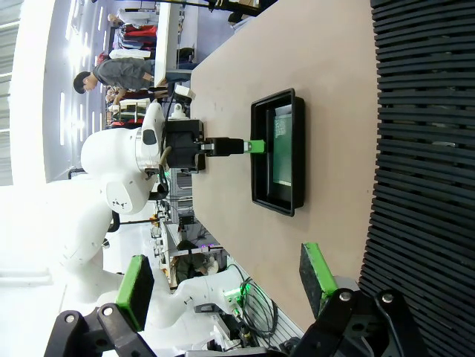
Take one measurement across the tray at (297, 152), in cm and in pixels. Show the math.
Actual size ≈ 19.6 cm
Opposite edges: (277, 92), (277, 212)
Size in pixels = 212 - 92 = 120 px
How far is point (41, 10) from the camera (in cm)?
291.5
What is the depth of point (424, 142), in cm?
20.6
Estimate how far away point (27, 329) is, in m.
2.574
